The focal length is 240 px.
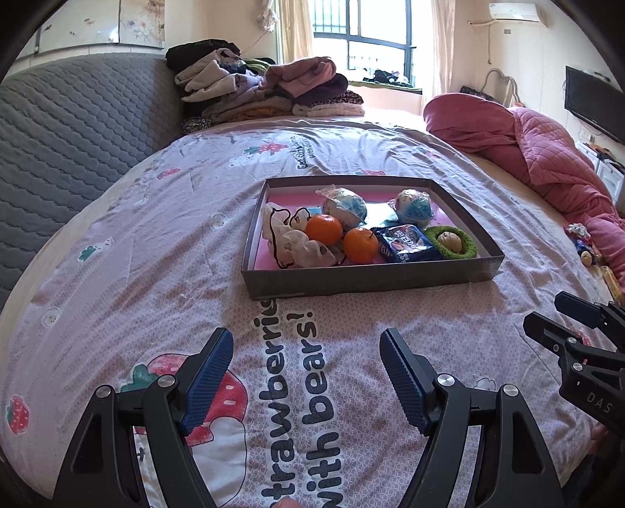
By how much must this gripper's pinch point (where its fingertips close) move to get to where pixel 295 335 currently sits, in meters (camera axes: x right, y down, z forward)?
(-0.011, 0.022, 0.070)

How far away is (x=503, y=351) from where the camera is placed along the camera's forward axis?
165mm

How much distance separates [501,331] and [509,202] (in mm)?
380

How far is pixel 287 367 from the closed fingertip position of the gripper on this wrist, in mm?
64

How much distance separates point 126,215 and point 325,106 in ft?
3.518

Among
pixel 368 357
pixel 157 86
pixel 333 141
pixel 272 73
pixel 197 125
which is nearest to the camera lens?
pixel 368 357

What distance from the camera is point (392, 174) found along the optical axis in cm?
46.4

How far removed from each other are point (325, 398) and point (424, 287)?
15.5cm

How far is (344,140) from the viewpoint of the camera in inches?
24.63

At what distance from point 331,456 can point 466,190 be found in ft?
1.738

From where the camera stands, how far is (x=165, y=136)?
0.874m

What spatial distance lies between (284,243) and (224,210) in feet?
0.571

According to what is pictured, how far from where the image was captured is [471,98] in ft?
1.916

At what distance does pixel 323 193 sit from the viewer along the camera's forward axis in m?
0.293

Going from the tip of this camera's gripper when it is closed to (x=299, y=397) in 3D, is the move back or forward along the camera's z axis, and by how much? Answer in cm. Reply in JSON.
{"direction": "forward", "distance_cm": 2.6}

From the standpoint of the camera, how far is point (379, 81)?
223.6 cm

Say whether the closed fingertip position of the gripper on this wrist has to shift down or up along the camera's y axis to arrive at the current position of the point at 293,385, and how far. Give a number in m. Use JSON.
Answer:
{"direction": "down", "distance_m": 0.052}

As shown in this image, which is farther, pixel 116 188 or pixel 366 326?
pixel 116 188

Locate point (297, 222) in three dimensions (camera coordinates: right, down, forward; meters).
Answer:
(-0.012, -0.048, 0.251)

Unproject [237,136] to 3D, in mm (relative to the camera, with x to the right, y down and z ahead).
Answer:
(-236, -436, 687)

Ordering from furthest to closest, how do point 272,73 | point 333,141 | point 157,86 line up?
point 272,73, point 157,86, point 333,141

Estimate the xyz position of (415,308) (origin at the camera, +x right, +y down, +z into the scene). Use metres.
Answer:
(0.102, 0.039, 0.213)

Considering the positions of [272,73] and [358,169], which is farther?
[272,73]

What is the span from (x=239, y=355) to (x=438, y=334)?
6.82 inches

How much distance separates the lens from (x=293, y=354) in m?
0.185

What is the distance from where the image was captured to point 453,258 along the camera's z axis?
0.772 ft

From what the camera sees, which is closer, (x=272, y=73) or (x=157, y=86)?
(x=157, y=86)
